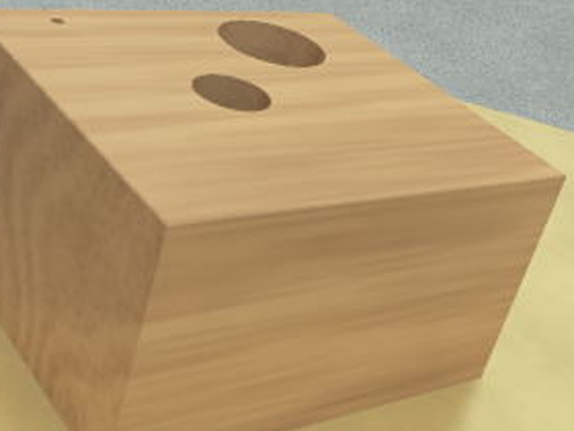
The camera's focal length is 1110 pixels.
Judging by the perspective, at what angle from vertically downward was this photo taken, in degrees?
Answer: 62
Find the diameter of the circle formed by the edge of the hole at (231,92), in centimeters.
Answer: 2.4
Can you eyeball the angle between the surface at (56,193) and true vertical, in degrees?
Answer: 0
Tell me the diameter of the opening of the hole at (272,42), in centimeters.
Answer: 3.7
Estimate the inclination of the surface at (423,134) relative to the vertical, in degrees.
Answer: 90
